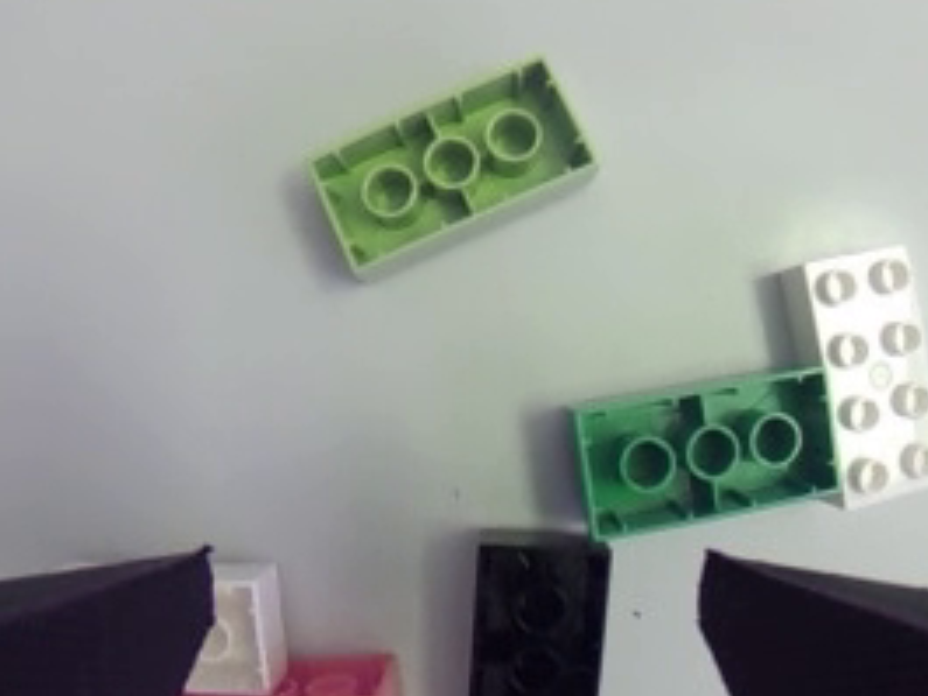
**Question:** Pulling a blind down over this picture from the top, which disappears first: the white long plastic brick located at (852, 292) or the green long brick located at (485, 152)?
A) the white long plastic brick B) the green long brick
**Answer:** B)

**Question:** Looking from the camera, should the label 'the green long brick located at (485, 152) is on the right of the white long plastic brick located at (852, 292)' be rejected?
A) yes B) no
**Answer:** A)

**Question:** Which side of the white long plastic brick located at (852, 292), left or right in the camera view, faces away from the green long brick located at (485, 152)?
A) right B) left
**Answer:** A)

